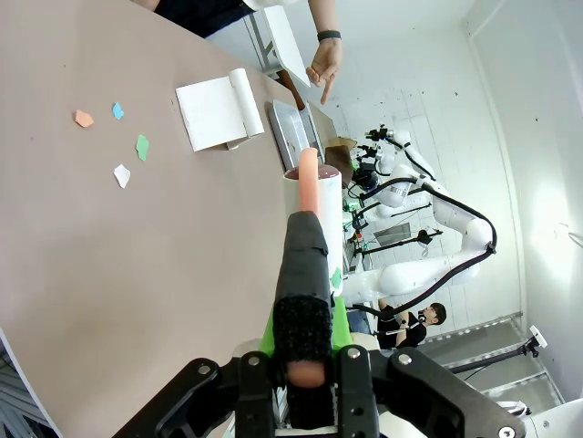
Query: what is distance of the spot at pixel (489, 80) to the camera
Measure in meters. Round it.
Result: 3.22
Query: Looking at this photo, what's the depth of the spot at pixel (519, 263)? Measure in meters. Round it.
Result: 3.62
Query: Between the spot at pixel (116, 328) and the spot at pixel (179, 112), which is nearer the lens?
Result: spot at pixel (116, 328)
Query: In the actual world, the spot at pixel (430, 151) is how far from the spot at pixel (116, 328)? Measure in meters. Round it.
Result: 4.19
Query: So how far away from us is the spot at pixel (430, 151) in this picture? Measure in meters. Round it.
Result: 3.84
Query: farther from camera: the spot at pixel (474, 408) than the spot at pixel (230, 126)? Yes or no?
Result: No
